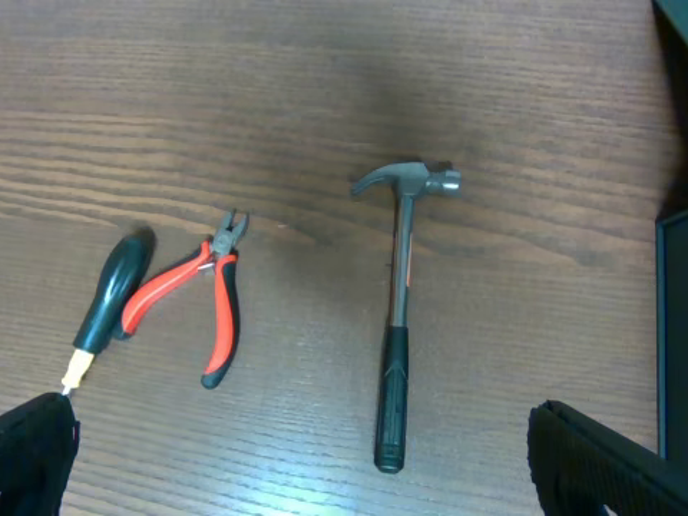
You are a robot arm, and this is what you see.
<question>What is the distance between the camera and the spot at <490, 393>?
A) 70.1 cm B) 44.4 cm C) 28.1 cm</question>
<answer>C</answer>
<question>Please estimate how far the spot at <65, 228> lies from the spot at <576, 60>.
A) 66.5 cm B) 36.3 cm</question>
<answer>B</answer>
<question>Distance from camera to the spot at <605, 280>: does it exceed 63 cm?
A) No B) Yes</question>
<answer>A</answer>
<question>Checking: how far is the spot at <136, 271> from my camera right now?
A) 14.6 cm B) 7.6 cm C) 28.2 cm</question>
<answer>C</answer>
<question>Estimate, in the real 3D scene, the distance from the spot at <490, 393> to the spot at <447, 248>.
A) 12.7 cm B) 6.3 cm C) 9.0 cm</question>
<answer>C</answer>
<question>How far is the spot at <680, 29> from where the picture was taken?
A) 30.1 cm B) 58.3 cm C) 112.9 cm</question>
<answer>A</answer>
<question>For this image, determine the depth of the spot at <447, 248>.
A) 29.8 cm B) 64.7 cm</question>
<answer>A</answer>
